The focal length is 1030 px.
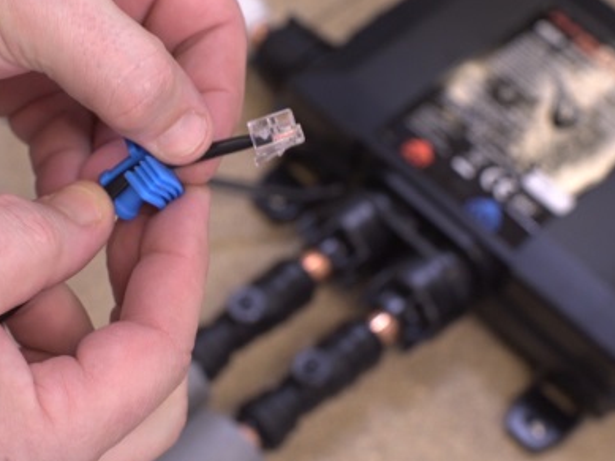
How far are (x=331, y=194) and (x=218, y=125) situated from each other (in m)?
0.21

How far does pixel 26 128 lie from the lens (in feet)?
1.82

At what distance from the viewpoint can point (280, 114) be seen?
0.45 m

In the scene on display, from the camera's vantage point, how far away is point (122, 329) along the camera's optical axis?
0.42 metres

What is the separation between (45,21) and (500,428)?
400 mm

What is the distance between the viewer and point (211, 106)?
50 centimetres

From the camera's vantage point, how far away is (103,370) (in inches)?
15.6

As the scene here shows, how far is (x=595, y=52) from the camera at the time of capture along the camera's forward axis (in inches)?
27.9

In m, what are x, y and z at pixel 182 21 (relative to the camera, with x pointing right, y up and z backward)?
(-0.06, 0.11, -0.51)

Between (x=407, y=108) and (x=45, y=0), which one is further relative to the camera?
(x=407, y=108)

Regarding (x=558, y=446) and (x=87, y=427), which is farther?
(x=558, y=446)

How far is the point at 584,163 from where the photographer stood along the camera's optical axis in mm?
668

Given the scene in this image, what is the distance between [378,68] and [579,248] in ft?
0.57

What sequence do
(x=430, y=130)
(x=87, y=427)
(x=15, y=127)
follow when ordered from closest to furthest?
(x=87, y=427) < (x=15, y=127) < (x=430, y=130)

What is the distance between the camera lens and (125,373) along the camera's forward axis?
40 cm

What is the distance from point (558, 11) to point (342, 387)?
31 cm

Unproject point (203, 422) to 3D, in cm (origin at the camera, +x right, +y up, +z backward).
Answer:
(-6, -11, -59)

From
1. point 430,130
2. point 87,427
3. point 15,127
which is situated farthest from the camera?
point 430,130

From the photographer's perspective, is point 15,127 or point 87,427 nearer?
point 87,427

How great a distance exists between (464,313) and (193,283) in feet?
0.88

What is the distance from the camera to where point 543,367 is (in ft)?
2.21

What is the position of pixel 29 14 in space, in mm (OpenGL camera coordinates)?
(-116, 90, -422)

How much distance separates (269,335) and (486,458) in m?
0.16
